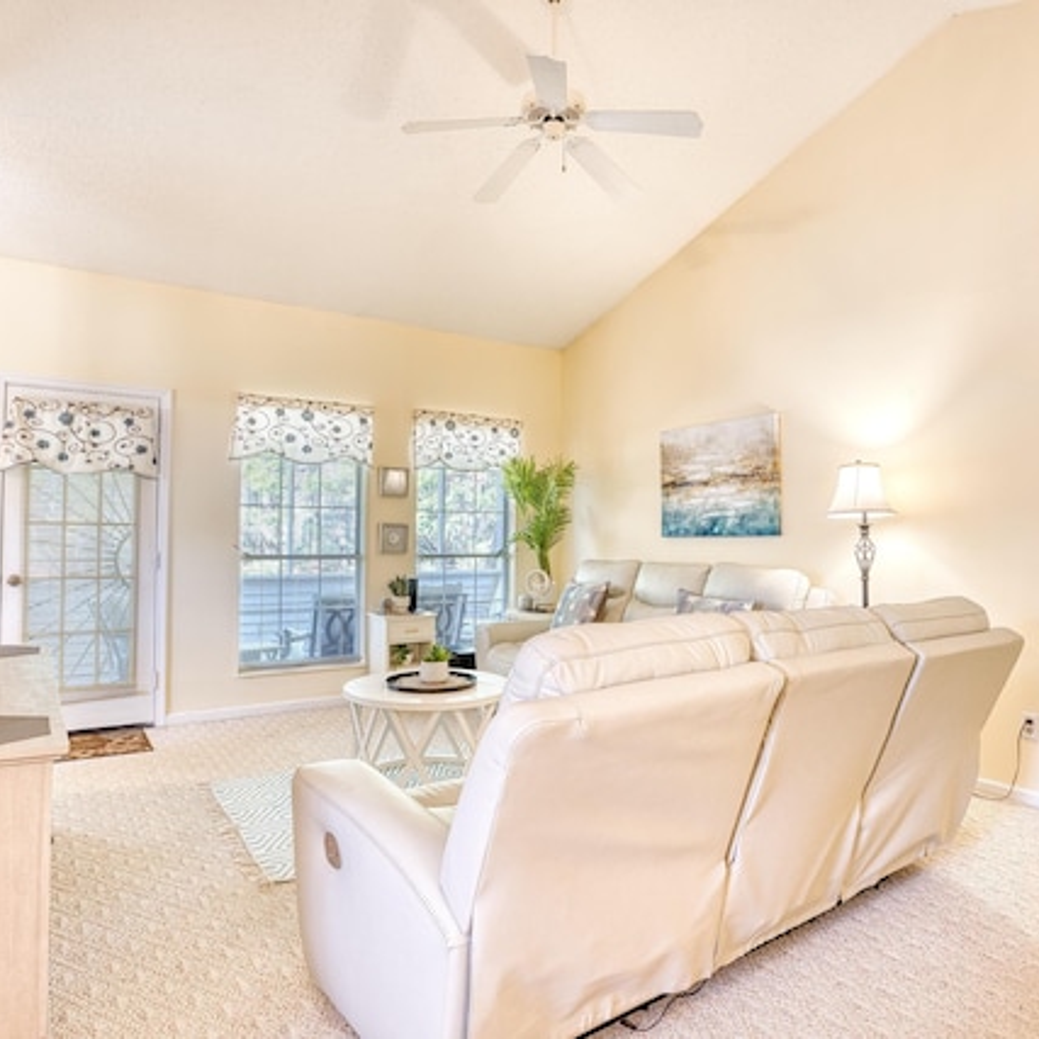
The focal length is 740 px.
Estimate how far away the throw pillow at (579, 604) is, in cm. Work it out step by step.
Opposite edges: (550, 627), (607, 583)
True size ≈ 45.2 cm
Size in the image = √((607 - 550)² + (627 - 583)²) = 72 px
Distance from the camera = focal length · true size / size in the image = 740 · 45.2 / 72 = 464.6 cm
